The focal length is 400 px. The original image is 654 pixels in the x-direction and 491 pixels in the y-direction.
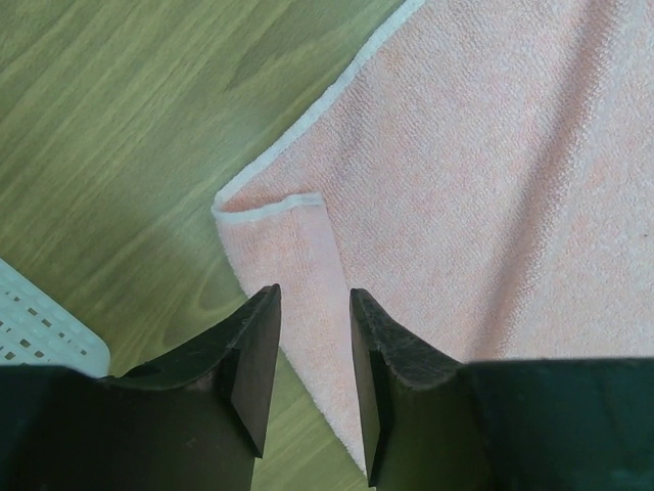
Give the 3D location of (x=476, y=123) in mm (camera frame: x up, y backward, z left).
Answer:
(72, -225, -83)

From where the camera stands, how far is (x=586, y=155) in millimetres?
235

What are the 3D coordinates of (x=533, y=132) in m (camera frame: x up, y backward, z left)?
(0.069, -0.229, -0.118)

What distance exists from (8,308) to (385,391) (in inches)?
7.76

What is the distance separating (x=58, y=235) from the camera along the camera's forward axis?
0.23 meters

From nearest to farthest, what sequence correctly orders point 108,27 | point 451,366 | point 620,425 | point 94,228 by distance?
point 620,425 < point 451,366 < point 108,27 < point 94,228

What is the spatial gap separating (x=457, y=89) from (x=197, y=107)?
141mm

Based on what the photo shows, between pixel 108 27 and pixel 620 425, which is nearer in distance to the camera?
pixel 620 425

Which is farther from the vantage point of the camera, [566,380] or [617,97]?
[617,97]

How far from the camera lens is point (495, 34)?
21.2 cm

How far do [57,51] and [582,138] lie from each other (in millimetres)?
290

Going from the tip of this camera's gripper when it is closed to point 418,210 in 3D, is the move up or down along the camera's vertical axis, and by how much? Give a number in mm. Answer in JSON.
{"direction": "up", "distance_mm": 41}

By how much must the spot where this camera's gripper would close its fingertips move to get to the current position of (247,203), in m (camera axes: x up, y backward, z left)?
(0.044, -0.079, 0.041)

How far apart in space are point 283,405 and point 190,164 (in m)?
0.17

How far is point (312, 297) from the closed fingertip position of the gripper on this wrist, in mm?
99

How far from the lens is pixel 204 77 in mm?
208

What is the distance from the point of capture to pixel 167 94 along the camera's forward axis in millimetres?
209

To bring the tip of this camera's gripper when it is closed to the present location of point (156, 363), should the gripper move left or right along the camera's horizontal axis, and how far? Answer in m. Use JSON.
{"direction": "left", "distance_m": 0.029}

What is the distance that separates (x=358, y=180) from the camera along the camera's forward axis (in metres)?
0.23

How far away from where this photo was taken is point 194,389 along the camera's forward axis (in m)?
0.06

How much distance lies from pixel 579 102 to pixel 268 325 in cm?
21.7

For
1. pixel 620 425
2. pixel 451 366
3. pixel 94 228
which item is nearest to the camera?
pixel 620 425

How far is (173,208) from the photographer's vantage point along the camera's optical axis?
226 mm

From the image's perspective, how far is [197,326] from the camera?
9.76 inches

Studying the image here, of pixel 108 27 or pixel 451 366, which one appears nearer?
pixel 451 366

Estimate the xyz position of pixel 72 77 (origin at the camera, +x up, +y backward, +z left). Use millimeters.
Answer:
(89, -203, 133)

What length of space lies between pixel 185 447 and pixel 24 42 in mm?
231
